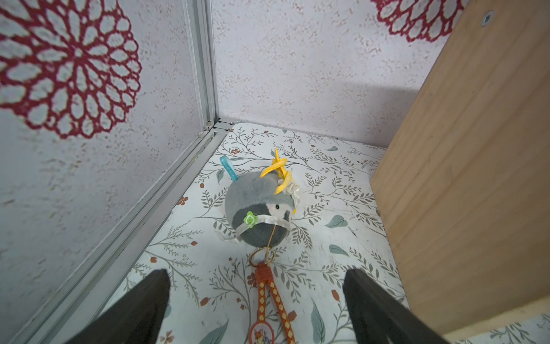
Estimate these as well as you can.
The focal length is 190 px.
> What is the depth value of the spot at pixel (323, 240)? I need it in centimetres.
23.1
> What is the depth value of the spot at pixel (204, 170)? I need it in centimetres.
32.8
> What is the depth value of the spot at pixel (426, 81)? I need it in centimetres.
23.2
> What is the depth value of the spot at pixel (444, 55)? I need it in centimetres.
20.9
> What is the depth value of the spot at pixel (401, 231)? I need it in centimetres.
22.7
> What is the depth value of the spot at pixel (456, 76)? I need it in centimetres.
18.8
